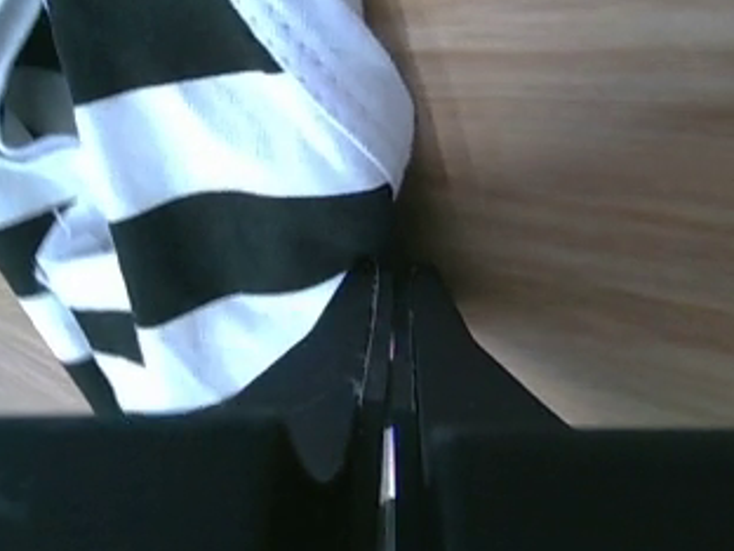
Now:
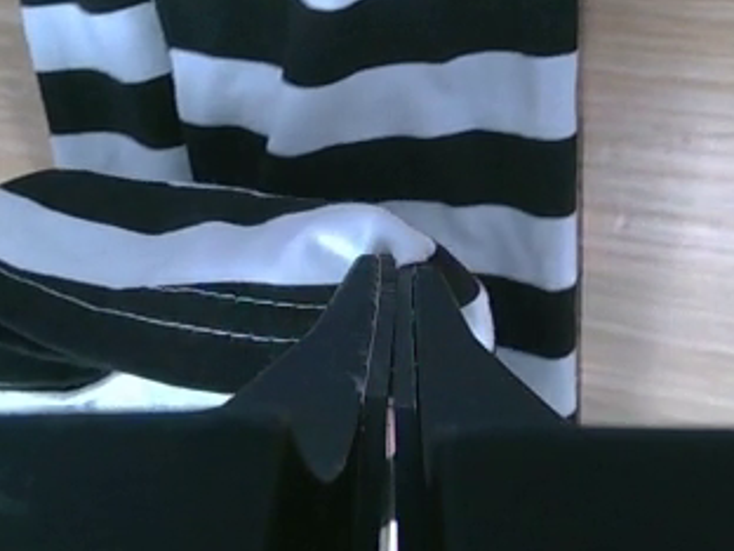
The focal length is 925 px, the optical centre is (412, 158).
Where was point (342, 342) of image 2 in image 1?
on the gripper
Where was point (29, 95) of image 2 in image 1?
hidden
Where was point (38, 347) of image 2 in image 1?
moved
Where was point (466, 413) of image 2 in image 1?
on the gripper
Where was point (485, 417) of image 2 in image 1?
on the gripper
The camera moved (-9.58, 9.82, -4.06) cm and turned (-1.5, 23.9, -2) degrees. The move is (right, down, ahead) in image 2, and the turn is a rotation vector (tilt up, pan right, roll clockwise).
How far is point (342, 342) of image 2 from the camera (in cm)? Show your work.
Match in image 1: it moves with the camera, so can't triangulate
Depth by eye ≈ 10.0 cm
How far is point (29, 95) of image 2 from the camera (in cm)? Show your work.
Match in image 1: hidden, so can't triangulate
Depth by eye ≈ 27.9 cm
